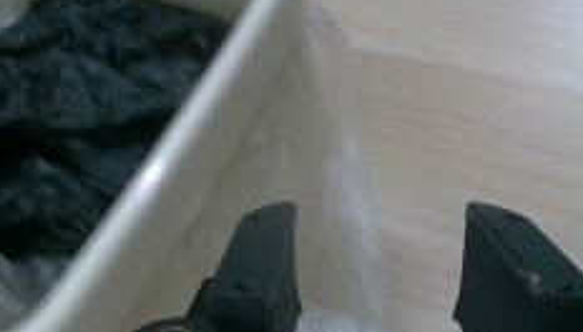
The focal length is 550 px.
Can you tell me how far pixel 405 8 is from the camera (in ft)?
1.25

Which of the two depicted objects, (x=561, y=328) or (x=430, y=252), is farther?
(x=430, y=252)

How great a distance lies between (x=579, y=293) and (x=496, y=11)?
324mm

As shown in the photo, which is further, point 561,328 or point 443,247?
point 443,247

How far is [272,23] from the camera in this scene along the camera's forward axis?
0.618 feet

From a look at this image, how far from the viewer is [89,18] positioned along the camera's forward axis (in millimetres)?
208

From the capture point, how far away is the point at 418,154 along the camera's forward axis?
12.01 inches

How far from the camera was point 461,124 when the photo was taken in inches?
12.18

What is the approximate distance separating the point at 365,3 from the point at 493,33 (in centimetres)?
9.6

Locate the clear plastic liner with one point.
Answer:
(340, 220)

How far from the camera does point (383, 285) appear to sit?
0.26m

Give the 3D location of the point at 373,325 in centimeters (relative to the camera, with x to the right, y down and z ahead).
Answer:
(3.9, 7.6, 25.3)

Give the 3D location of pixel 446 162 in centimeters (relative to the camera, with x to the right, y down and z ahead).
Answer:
(8.5, -0.2, 29.7)

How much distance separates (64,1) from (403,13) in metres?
0.23

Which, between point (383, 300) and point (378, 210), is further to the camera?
point (378, 210)

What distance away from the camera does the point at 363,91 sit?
34.5 centimetres

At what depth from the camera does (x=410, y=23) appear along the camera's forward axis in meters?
0.37
